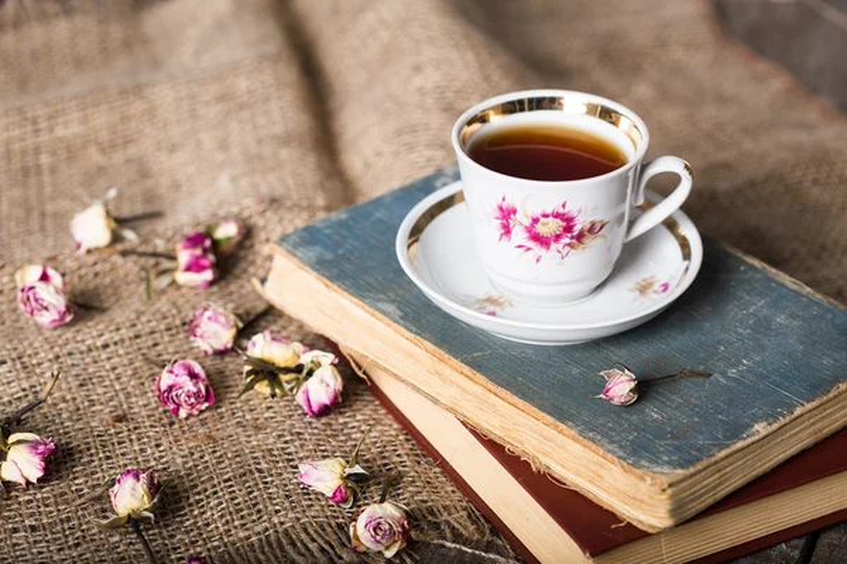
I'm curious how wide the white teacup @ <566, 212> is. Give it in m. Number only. 0.095
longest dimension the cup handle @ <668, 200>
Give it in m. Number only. 0.044
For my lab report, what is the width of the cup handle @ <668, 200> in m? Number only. 0.023
